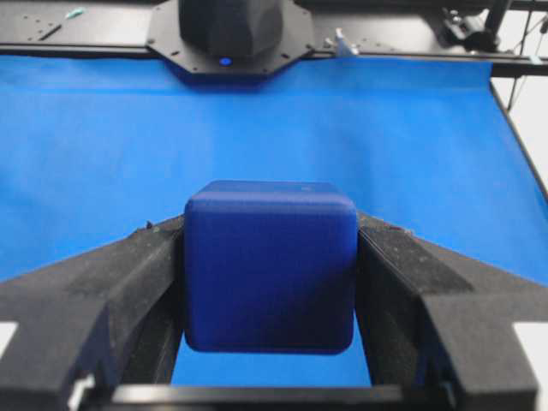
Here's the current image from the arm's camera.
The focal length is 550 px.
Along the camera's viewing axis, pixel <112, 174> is 0.527 m out.
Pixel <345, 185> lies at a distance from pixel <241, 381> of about 0.224 m.
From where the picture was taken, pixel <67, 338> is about 0.089 m away.
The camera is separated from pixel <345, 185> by 0.533 m.
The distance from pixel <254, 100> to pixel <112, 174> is 0.184 m.
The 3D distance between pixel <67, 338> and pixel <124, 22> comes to 0.699 m.
